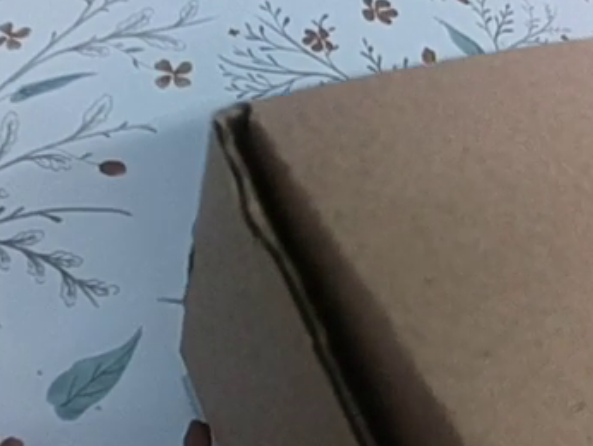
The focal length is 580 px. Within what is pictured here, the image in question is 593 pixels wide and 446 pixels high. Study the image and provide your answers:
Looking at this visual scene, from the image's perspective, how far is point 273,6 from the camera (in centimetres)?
21.9

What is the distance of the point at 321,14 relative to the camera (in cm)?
22.3

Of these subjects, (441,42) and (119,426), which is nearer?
(119,426)

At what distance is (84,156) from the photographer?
0.173 meters

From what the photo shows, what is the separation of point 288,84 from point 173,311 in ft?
0.300

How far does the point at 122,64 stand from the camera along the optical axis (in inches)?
7.53

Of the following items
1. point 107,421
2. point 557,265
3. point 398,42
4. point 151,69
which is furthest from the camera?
point 398,42

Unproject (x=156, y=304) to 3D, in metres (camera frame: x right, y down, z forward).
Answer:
(-0.039, 0.022, 0.159)

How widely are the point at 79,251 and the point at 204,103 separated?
6.5cm

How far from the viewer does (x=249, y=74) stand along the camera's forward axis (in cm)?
20.1

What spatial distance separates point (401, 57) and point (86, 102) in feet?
0.396

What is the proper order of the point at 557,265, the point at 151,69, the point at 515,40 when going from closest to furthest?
the point at 557,265
the point at 151,69
the point at 515,40

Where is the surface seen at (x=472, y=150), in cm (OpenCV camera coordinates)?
(1.9, -0.8, 6.0)

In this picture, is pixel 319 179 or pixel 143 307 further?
pixel 143 307

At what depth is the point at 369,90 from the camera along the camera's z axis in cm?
6.3

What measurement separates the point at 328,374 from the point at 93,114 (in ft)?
0.502

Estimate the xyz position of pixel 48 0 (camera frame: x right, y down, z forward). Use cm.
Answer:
(-9.3, -8.4, 19.7)

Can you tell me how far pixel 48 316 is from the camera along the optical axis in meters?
0.150

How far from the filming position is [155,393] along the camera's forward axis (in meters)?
0.148

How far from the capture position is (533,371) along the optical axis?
45mm

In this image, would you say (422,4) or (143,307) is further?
(422,4)

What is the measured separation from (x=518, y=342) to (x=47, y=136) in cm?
16.4

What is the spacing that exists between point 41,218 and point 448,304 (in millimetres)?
143
